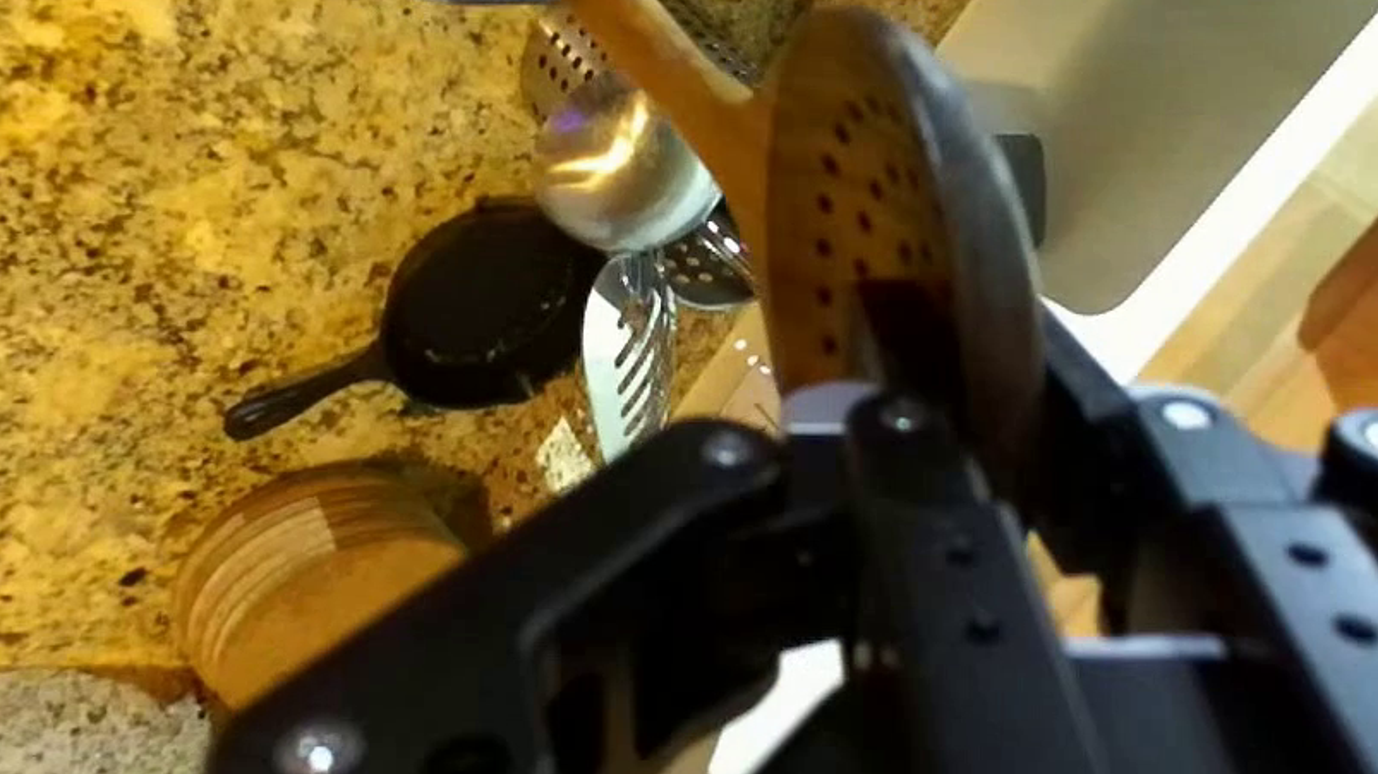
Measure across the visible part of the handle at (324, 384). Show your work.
Physical size ≈ 10.7 cm
Endpoints: (223, 427), (387, 358)
Size in the image = √((387 − 223)² + (427 − 358)²) = 178 px
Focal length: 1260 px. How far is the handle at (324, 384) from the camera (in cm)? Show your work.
Depth = focal length × physical size / size in the image = 1260 × 10.7 / 178 = 75.7 cm
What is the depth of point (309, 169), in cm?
71.4
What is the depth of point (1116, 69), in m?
0.67
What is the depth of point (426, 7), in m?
0.69
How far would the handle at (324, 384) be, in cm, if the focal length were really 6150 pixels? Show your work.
Depth = focal length × physical size / size in the image = 6150 × 10.7 / 178 = 369.7 cm
